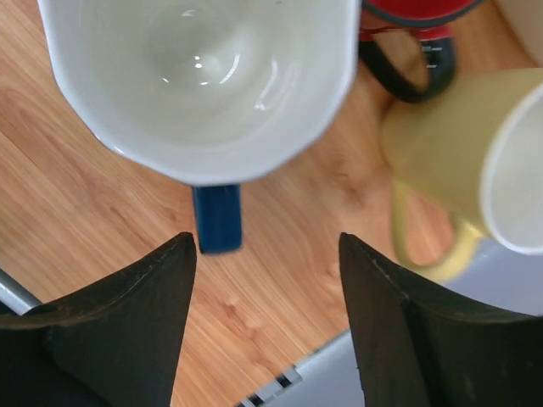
What distance along the pointing axis separates the jaws from the mug @ (541, 161)?
Options: 1 inch | 2 inches
2 inches
Test item: indicate whether the mug @ (541, 161) is located left or right of the gripper.
Options: right | left
right
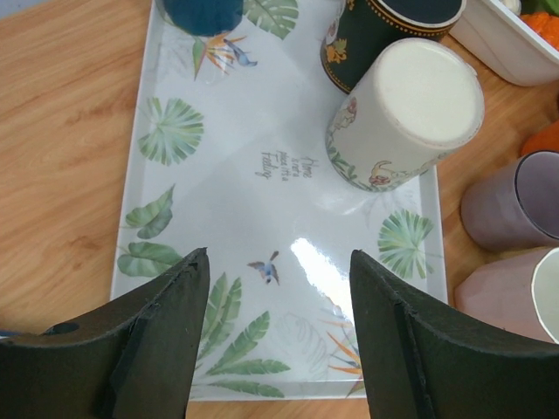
What distance along the pointing axis separates the jaws from the dark green mug @ (374, 22)?
Options: 40 inches | 10 inches | 20 inches
10 inches
Test item: indicate whether the leaf-print tray @ (238, 189) is located left or right of the gripper.
Options: right | left
left
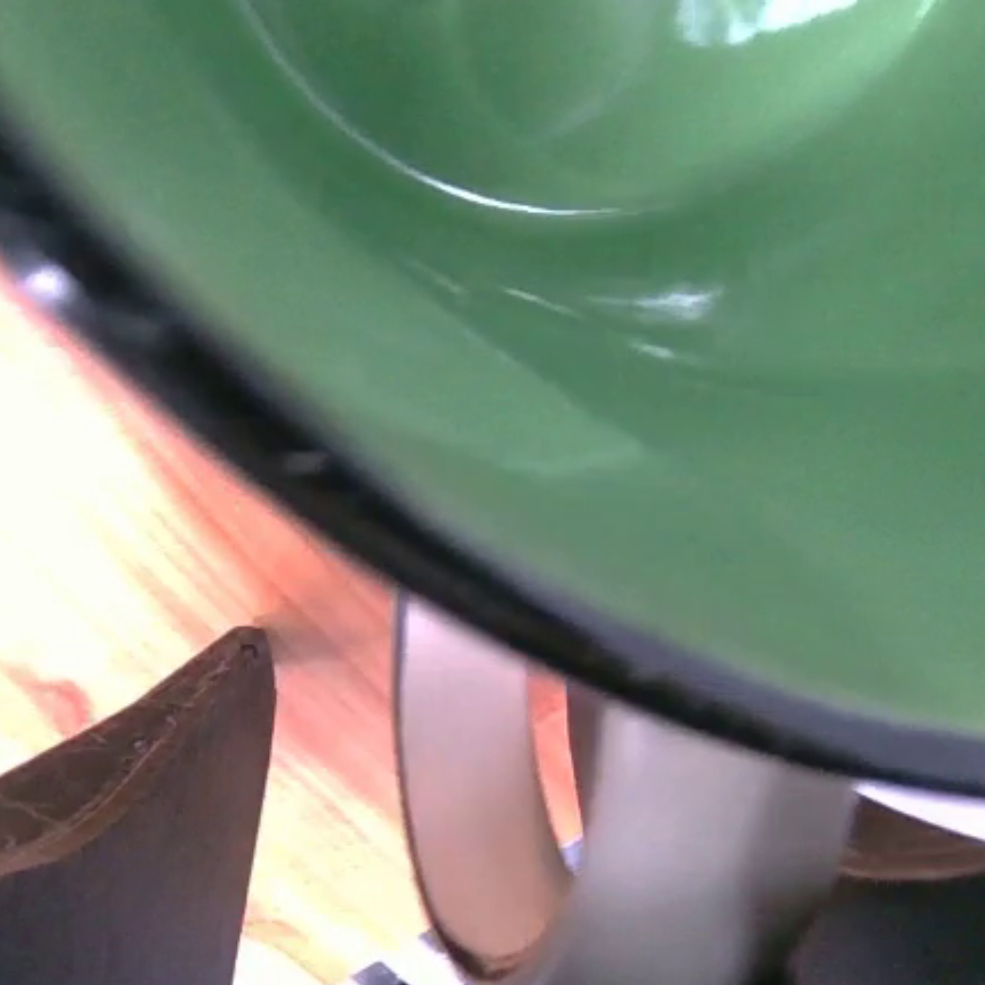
What distance along the pointing axis separates the jaws from the green mug @ (561, 238)?
1 inch.
Test item: indicate whether the green mug @ (561, 238) is located left or right of the gripper.
Options: left | right
right
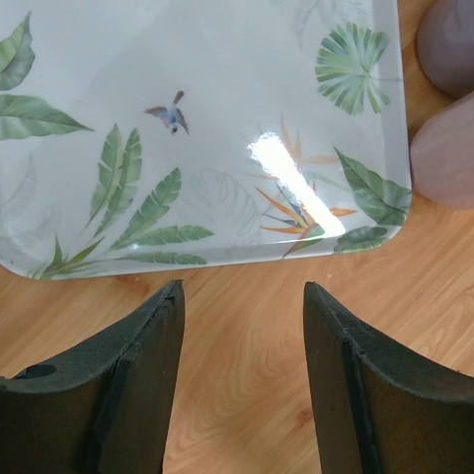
What distance along the pointing axis separates the jaws from the leaf-print tray @ (188, 128)?
Options: 33 inches | 7 inches | 15 inches | 3 inches
7 inches
Test item: indicate whether the leaf-print tray @ (188, 128) is located left or right of the gripper.
Options: right | left
left
